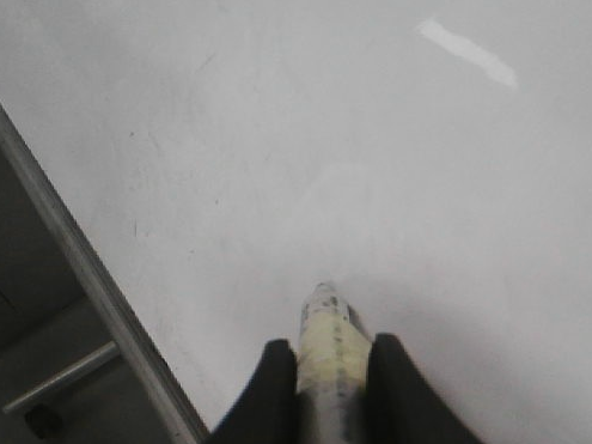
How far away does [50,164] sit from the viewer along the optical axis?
359 mm

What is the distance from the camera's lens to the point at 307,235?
0.695 feet

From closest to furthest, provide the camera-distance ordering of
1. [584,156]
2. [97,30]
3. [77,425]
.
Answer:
[584,156]
[97,30]
[77,425]

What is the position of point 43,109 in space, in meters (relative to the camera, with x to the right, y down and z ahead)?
(-0.150, -0.067, 0.364)

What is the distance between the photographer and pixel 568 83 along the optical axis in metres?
0.15

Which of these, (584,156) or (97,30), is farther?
(97,30)

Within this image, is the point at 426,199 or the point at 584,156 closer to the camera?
the point at 584,156

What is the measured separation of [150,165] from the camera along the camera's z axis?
0.28 metres

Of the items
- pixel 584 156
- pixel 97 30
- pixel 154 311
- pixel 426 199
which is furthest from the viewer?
pixel 97 30

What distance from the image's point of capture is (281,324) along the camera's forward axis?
0.22 meters

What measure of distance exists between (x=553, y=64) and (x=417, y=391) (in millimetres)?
101

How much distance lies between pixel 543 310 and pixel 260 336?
11.4cm

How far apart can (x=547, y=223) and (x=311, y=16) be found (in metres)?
0.11

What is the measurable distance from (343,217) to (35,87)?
0.847 feet

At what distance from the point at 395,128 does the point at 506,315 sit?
6.6 cm

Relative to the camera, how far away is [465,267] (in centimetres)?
16.8

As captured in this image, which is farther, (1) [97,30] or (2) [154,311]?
(1) [97,30]

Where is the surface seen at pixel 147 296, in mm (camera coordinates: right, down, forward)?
(-71, 36, 287)

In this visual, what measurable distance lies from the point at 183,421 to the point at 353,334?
0.15m

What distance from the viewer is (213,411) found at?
25.3cm

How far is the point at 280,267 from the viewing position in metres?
0.22

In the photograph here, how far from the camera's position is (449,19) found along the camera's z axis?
0.17 metres

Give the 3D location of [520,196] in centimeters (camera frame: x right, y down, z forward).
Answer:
(6.1, -0.7, 15.6)
